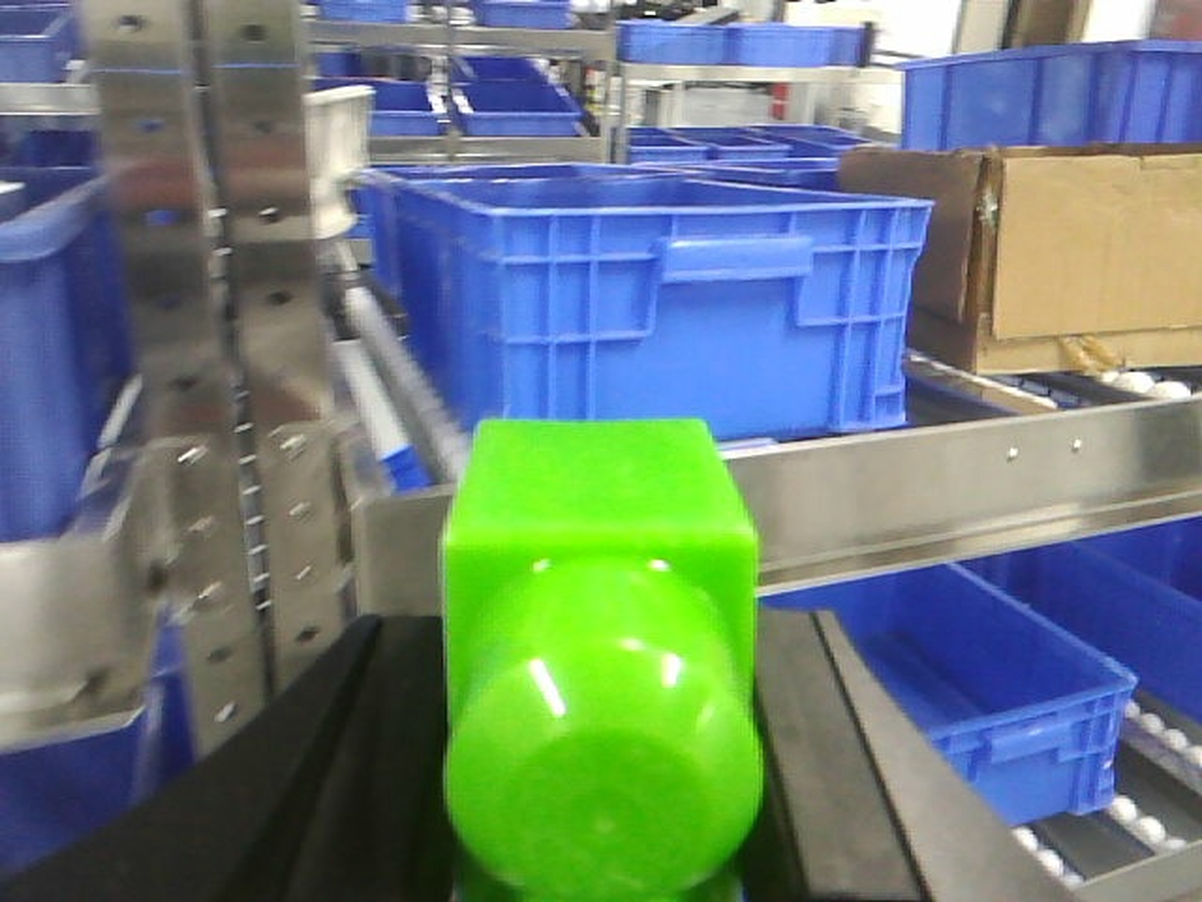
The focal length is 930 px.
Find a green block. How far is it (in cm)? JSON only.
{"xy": [603, 621], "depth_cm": 8.2}
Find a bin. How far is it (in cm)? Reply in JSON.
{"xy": [658, 301], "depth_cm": 57.7}
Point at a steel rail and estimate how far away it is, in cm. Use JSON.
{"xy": [938, 480], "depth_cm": 68.6}
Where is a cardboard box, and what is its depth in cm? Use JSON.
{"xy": [1069, 247], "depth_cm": 75.6}
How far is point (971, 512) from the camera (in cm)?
68.7
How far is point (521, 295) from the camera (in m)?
0.54
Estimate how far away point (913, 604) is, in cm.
156.3
